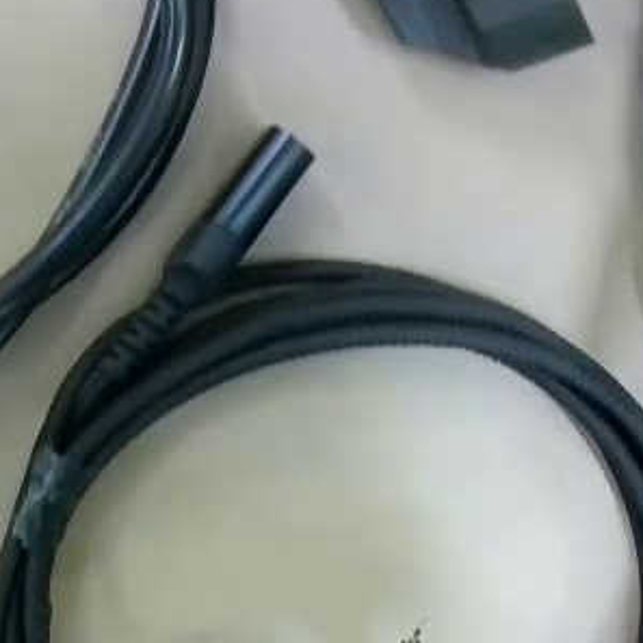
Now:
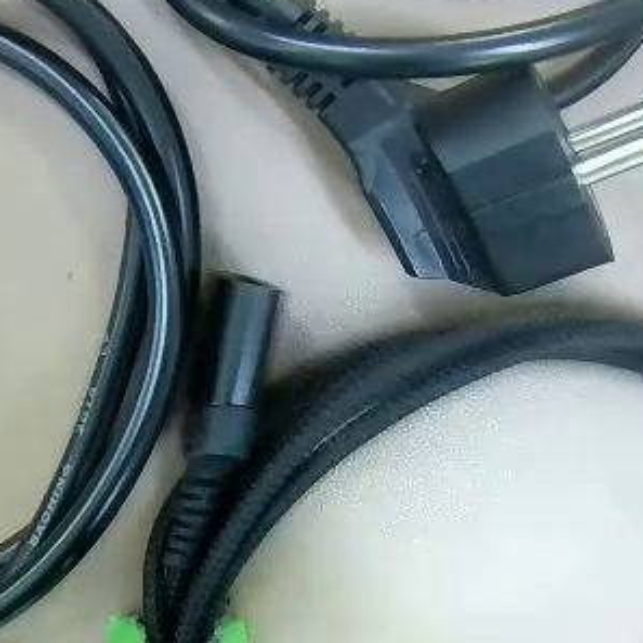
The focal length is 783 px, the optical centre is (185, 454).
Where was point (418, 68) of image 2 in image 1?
out of view
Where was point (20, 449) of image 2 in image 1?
[24, 203]
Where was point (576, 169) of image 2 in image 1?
out of view
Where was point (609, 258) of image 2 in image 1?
[592, 42]
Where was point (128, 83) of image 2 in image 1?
out of view
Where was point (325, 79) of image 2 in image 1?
out of view
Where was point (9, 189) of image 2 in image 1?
out of view
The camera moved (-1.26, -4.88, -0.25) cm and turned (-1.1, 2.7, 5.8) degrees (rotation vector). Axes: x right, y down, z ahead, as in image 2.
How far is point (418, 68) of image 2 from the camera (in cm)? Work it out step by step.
Same point in image 1: out of view, so can't triangulate
Depth by eye ≈ 10.5 cm
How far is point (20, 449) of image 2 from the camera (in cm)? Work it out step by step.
Same point in image 1: (24, 203)
Lens distortion: too large to triangulate
Depth by eye ≈ 15.0 cm
